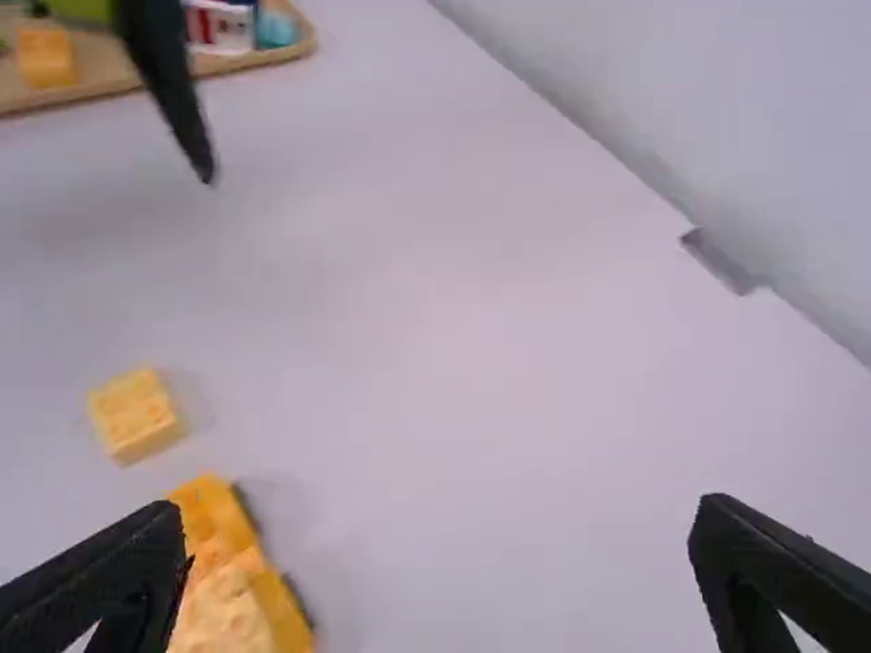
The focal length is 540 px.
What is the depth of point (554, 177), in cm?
43.9
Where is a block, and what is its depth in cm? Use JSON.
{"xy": [138, 422], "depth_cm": 25.3}
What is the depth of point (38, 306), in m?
0.302
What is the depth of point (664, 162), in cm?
45.9
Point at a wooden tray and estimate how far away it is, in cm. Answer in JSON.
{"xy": [106, 74], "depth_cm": 42.3}
